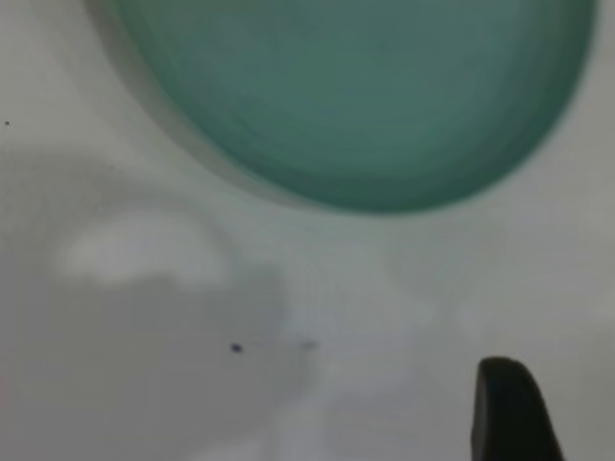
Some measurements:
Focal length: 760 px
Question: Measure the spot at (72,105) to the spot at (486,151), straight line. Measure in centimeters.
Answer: 15.7

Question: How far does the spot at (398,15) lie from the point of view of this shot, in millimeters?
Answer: 297

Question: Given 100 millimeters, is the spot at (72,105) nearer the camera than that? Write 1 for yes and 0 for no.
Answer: 0

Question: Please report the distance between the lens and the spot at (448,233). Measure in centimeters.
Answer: 30.8

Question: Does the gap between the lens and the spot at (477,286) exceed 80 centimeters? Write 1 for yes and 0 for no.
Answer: 0

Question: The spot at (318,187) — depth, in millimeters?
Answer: 281

